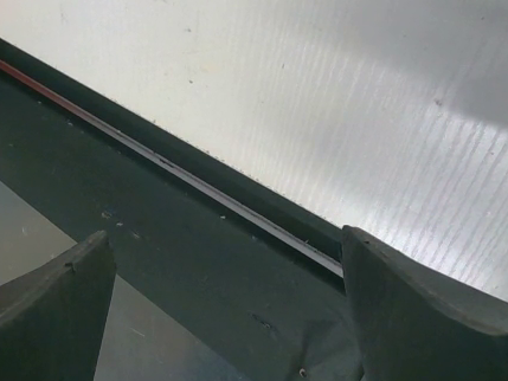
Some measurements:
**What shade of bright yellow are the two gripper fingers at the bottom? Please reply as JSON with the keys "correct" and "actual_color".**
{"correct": false, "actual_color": "dark grey or black"}

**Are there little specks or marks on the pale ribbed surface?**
Yes, a few.

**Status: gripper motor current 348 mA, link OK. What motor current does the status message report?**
348 mA

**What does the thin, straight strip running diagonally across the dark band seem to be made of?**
It seems to be made of metal.

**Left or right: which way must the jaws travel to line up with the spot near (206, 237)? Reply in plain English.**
Left, no doubt.

